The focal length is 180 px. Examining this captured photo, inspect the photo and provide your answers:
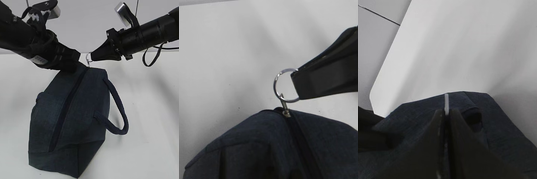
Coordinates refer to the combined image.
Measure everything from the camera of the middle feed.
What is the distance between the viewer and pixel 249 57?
0.378m

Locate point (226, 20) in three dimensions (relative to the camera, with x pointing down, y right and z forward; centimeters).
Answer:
(-15.2, -9.2, 40.5)

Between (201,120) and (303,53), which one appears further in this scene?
(303,53)

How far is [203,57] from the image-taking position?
35.1 centimetres

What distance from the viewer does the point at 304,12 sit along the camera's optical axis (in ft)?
1.583

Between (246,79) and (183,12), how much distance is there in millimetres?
191

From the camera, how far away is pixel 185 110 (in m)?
0.301

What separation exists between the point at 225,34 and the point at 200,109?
170 millimetres

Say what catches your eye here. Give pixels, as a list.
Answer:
- ring (275, 85)

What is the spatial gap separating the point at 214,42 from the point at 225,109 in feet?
0.468

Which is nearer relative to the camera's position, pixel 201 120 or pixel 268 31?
pixel 201 120

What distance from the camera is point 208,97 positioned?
0.320 m

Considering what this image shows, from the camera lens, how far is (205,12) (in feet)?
1.303

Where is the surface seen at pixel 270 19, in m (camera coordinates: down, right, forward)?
(-0.171, 0.004, 0.443)

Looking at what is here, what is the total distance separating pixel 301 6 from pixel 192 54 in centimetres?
31.1

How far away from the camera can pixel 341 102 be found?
37.9 cm

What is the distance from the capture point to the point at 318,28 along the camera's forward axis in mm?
472
